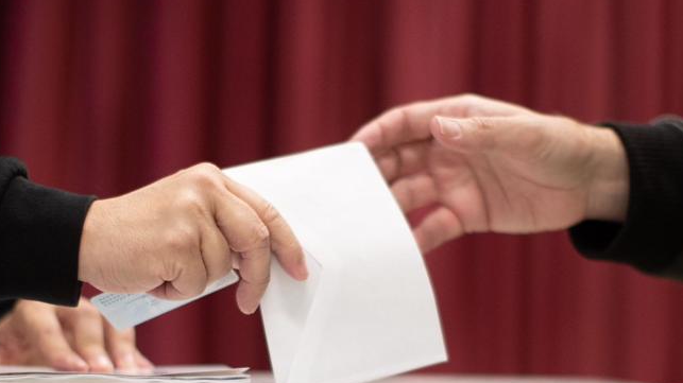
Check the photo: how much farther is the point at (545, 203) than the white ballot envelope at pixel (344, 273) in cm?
roughly 18.9 centimeters
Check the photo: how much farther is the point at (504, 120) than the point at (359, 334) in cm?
roughly 12.6 centimeters
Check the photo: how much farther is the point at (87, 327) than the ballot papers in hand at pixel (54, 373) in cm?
roughly 12.3 centimeters
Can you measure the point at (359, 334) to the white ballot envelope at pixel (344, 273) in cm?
roughly 3.6 centimeters
